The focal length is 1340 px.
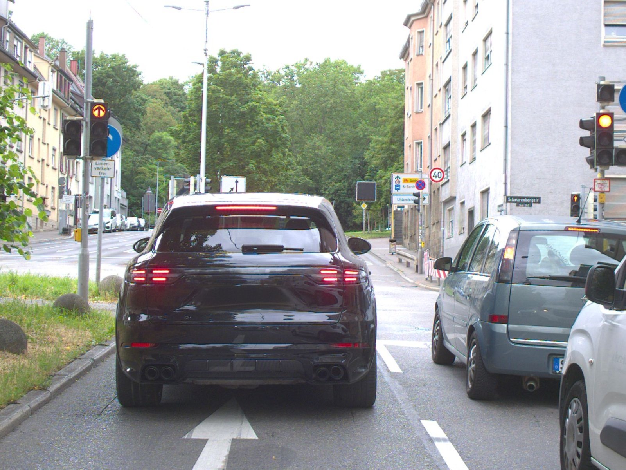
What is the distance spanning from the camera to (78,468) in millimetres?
8136

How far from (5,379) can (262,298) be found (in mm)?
2697

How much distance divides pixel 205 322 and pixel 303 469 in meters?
1.70

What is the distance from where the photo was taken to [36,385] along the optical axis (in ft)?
35.0

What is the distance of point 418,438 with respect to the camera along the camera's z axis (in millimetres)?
9339

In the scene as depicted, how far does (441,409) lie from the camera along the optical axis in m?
10.8

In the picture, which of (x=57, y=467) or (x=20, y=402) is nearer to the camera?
(x=57, y=467)

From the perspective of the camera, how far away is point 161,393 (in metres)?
9.82

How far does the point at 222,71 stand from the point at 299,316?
58744 millimetres

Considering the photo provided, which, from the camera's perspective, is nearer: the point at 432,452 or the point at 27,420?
the point at 432,452

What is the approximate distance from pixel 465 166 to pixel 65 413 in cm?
4555

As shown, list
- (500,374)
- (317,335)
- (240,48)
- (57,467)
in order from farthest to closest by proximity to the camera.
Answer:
(240,48) > (500,374) > (317,335) > (57,467)

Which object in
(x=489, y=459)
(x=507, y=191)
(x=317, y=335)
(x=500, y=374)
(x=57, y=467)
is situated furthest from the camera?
(x=507, y=191)

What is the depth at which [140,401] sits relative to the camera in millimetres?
10145

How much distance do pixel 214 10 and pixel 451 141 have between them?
50.0ft

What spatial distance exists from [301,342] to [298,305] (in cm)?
46

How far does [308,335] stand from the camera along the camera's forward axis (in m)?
9.48

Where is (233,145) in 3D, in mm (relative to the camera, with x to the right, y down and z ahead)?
(-3938, -4414, 66364)

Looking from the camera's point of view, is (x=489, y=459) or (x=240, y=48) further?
(x=240, y=48)

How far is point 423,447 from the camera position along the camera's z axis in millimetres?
9025

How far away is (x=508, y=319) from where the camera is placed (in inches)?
428

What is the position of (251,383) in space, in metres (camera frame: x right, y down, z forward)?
(-0.44, 1.06, 9.66)

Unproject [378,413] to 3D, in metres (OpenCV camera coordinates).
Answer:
(0.51, 1.37, 10.39)
